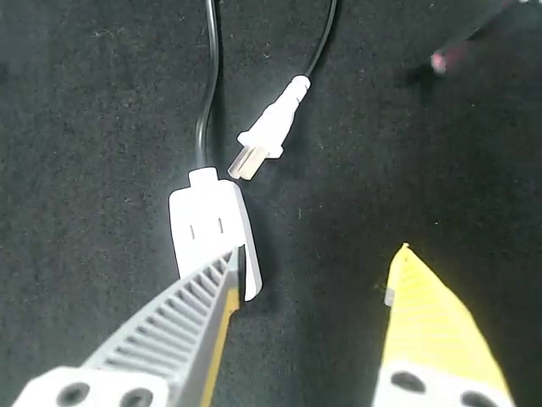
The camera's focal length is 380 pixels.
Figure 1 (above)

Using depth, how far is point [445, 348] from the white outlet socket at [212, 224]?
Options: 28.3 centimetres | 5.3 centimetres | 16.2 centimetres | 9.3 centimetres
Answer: 9.3 centimetres
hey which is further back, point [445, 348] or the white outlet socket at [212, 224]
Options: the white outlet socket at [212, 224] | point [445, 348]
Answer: the white outlet socket at [212, 224]
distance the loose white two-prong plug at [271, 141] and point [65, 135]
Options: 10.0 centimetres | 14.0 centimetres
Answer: 10.0 centimetres
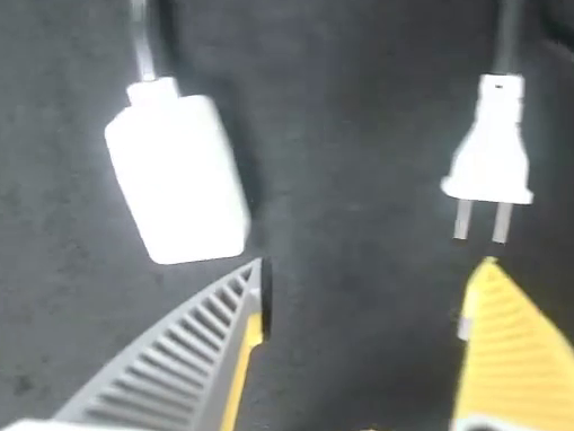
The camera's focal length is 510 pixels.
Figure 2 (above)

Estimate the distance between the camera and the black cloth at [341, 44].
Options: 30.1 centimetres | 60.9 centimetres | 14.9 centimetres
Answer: 14.9 centimetres
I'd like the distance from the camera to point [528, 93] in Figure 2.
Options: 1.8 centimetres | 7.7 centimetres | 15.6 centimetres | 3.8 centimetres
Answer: 15.6 centimetres
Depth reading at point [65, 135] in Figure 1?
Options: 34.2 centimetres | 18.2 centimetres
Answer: 18.2 centimetres
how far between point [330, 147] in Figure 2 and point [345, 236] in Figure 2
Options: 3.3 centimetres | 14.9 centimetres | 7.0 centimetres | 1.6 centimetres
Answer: 3.3 centimetres
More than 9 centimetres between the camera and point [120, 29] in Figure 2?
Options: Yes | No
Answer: Yes
